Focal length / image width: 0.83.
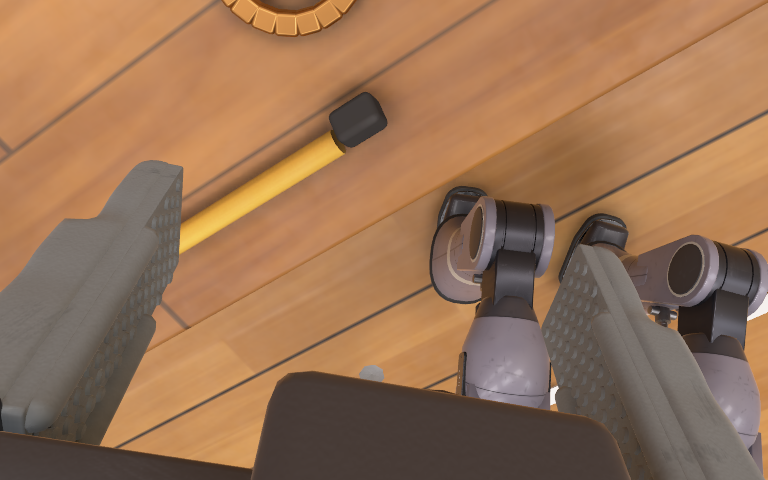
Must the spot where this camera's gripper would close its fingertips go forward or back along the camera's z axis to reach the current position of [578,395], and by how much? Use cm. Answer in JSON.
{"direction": "back", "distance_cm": 1.9}

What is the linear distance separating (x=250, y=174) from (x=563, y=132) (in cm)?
89.8

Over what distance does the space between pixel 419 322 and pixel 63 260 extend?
1.39m

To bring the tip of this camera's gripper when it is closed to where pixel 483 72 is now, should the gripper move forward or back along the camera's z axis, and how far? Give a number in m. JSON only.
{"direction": "forward", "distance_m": 0.287}

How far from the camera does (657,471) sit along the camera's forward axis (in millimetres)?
101

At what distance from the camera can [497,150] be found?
0.47 m

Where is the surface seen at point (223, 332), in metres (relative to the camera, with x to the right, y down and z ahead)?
(-0.378, 0.218, 1.503)

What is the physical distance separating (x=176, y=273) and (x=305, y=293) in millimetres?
917

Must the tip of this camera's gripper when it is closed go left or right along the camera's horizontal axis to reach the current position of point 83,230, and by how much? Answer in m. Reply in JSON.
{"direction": "left", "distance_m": 0.053}

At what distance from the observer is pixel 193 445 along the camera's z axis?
1696 millimetres

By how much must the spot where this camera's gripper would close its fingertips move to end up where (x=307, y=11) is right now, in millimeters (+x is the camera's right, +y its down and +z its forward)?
(-48, -151, 255)

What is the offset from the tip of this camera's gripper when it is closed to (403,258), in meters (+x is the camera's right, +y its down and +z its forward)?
(0.045, 0.037, 1.236)

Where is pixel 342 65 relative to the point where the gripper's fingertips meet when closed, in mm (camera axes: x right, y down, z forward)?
(-27, -125, 285)

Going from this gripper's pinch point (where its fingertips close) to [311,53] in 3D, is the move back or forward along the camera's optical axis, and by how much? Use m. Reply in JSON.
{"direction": "forward", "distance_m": 0.281}

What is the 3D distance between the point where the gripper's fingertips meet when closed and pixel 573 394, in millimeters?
56

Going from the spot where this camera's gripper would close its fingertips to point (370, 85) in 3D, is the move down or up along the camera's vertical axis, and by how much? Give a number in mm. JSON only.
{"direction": "up", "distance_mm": 112}

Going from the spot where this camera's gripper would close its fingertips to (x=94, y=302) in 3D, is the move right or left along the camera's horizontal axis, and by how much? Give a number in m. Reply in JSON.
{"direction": "left", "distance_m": 0.045}

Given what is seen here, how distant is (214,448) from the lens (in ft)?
5.58

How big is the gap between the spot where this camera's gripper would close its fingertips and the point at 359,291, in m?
1.29

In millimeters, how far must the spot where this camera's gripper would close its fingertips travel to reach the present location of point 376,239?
1213
